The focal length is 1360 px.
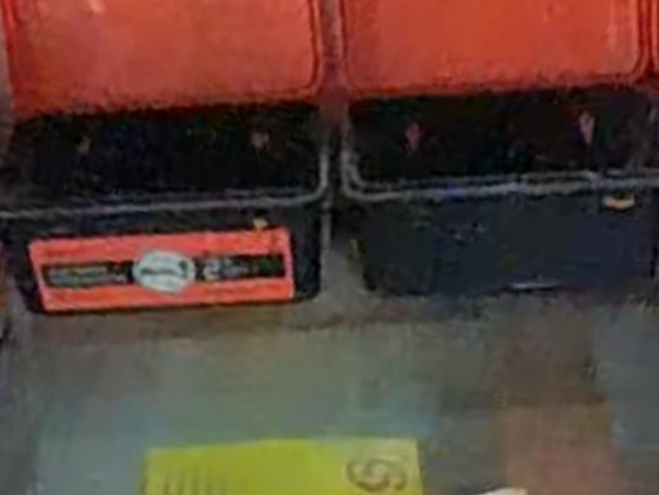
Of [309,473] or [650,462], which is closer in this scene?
[650,462]

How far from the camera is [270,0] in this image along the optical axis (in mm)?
624

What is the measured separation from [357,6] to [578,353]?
187 millimetres

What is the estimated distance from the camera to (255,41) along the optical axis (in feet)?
2.070

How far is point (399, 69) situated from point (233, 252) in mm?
120

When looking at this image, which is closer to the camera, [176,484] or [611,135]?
[611,135]

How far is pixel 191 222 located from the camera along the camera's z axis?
1.958 ft

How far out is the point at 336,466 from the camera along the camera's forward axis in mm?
734

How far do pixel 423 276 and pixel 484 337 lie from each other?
0.129 feet

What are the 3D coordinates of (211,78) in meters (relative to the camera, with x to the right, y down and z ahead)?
(-0.054, -0.078, 0.637)

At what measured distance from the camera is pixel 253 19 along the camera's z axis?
62.7 centimetres

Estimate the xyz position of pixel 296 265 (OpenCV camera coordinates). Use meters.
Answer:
(-0.014, 0.008, 0.602)

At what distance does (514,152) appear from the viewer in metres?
0.617

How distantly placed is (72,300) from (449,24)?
21.0 cm

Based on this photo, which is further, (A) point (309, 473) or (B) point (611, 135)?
(A) point (309, 473)

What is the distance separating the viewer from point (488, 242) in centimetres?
60.6

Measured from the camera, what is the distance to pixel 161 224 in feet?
1.954

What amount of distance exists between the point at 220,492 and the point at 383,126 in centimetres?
22.0

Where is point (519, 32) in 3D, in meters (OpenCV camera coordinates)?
(0.088, -0.100, 0.627)

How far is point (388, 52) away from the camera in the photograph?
63.0 cm

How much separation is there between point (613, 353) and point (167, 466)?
25.6cm
